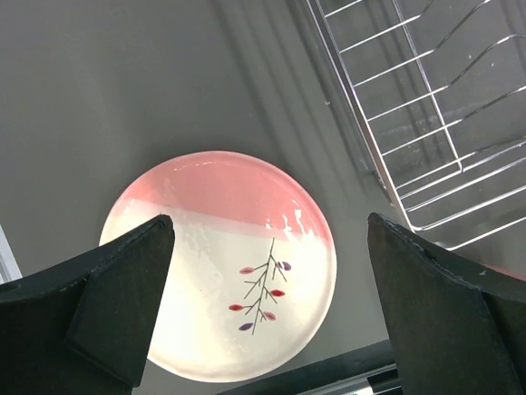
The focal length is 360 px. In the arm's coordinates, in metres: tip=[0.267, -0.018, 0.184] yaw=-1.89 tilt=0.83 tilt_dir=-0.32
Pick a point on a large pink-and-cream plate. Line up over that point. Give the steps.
Large pink-and-cream plate: at (250, 281)
Where the gripper would land: (271, 191)
Offset right in the image ~ -0.019 m
Offset up in the image ~ -0.081 m
Image right, in the arm's axes = (cos(yaw), sin(yaw)) = (cos(-1.89), sin(-1.89)) = (-0.314, -0.949)
Image up, in the arm's axes = (-sin(yaw), cos(yaw)) = (0.949, -0.314)
Move = offset right * image right + offset up * image up = -0.019 * (-0.314, -0.949) + (-0.081) * (0.949, -0.314) = (-0.071, 0.043) m
Target = tip + move = (0.267, -0.018) + (-0.071, 0.043) = (0.196, 0.025) m
Length of the move = sqrt((-0.071)**2 + 0.043**2) = 0.083 m
Already lined up (within 0.02 m)? 0.083 >= 0.02, so no
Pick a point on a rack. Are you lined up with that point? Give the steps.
Rack: at (446, 76)
Where the gripper would land: (271, 191)
Offset right in the image ~ 0.152 m
Offset up in the image ~ 0.099 m
Image right, in the arm's axes = (cos(yaw), sin(yaw)) = (cos(-1.89), sin(-1.89)) = (-0.314, -0.949)
Image up, in the arm's axes = (-sin(yaw), cos(yaw)) = (0.949, -0.314)
Move = offset right * image right + offset up * image up = 0.152 * (-0.314, -0.949) + 0.099 * (0.949, -0.314) = (0.046, -0.175) m
Target = tip + move = (0.267, -0.018) + (0.046, -0.175) = (0.313, -0.193) m
Length of the move = sqrt(0.046**2 + (-0.175)**2) = 0.181 m
Lined up (within 0.02 m)? 0.181 >= 0.02, so no
